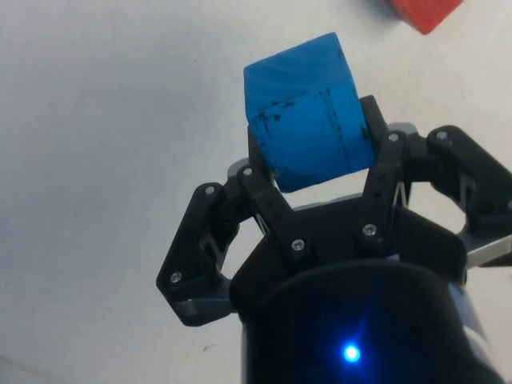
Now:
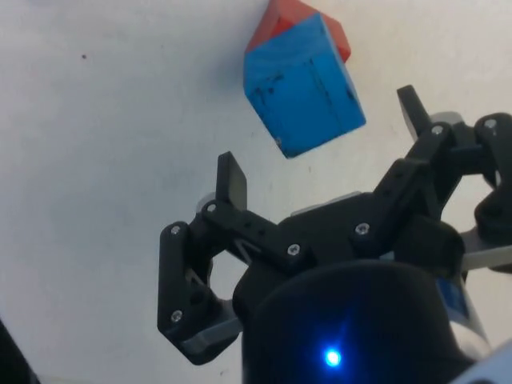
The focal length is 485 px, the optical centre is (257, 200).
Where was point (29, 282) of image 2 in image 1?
[40, 197]
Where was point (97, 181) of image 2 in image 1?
[168, 88]
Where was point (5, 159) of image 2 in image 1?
[81, 39]
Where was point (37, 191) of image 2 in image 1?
[99, 85]
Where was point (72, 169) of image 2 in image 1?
[148, 67]
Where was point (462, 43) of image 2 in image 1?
out of view
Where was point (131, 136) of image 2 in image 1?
[224, 44]
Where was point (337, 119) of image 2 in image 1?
moved
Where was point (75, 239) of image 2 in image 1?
[116, 153]
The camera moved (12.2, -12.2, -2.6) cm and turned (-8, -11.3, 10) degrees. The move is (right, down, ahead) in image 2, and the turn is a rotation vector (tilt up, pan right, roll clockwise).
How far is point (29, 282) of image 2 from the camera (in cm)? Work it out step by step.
Match in image 1: (40, 197)
Lens distortion: small
With the camera's turn undone = (40, 197) rotated by (8, 11.3, -10) degrees = (142, 159)
Disparity in y = 159 - 282 = -123 px
Pixels from centre = 159 - 200 = -41 px
Depth = (focal length * move down - pixels from centre * move ahead) / disparity = (485 * (-12.2) - (-41) * (-2.6)) / (-123) = (-5917 - 106.6) / (-123) = -6023.6 / (-123) = 49.0 cm
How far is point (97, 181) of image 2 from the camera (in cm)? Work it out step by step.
Match in image 1: (168, 88)
Lens distortion: small
With the camera's turn undone = (168, 88) rotated by (8, 11.3, -10) degrees = (238, 27)
Disparity in y = 27 - 181 = -154 px
Pixels from centre = 27 - 200 = -173 px
Depth = (focal length * move down - pixels from centre * move ahead) / disparity = (485 * (-12.2) - (-173) * (-2.6)) / (-154) = (-5917 - 449.8) / (-154) = -6366.8 / (-154) = 41.3 cm
